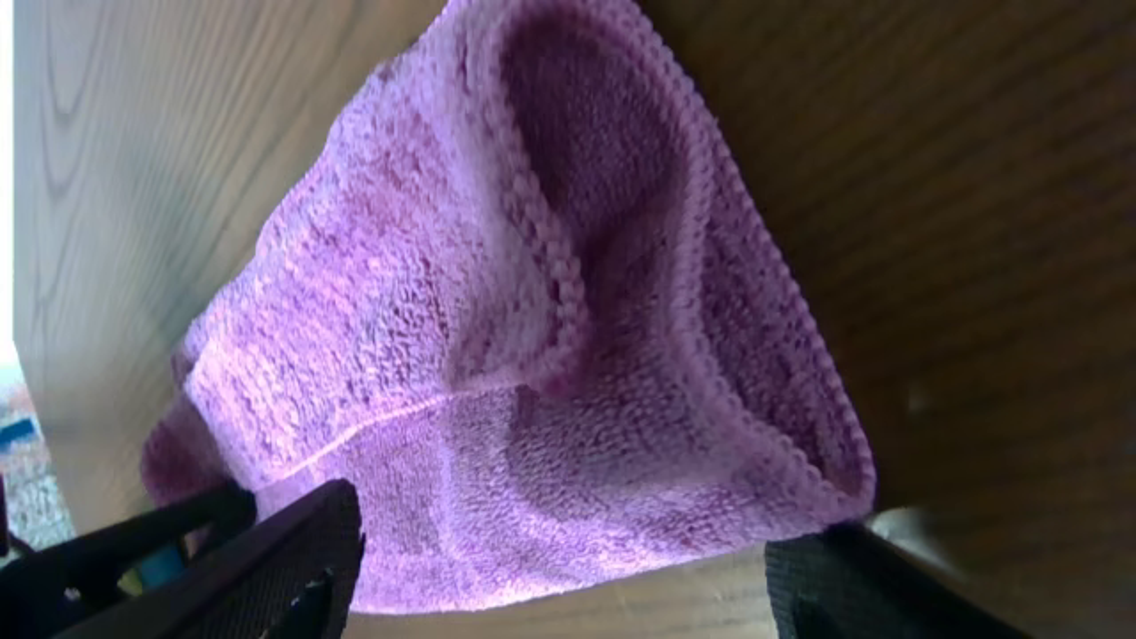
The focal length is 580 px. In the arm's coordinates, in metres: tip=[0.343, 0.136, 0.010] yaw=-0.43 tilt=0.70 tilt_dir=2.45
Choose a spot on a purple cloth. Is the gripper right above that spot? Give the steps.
Purple cloth: at (506, 338)
Spot straight below the gripper: (597, 501)
Offset right in the image ≈ -0.022 m
Offset up in the image ≈ 0.026 m
Image right, in the arm's axes = (cos(yaw), sin(yaw)) = (cos(-0.43), sin(-0.43)) = (0.909, -0.417)
Image up, in the arm's axes = (-sin(yaw), cos(yaw)) = (0.417, 0.909)
Move = offset right * image right + offset up * image up = -0.022 * (0.909, -0.417) + 0.026 * (0.417, 0.909) = (-0.009, 0.033) m
New position = tip + move = (0.343, 0.136) + (-0.009, 0.033) = (0.334, 0.169) m
Distance to move = sqrt((-0.009)^2 + 0.033^2) = 0.034 m
Lined up (within 0.02 m)? 0.034 >= 0.02, so no
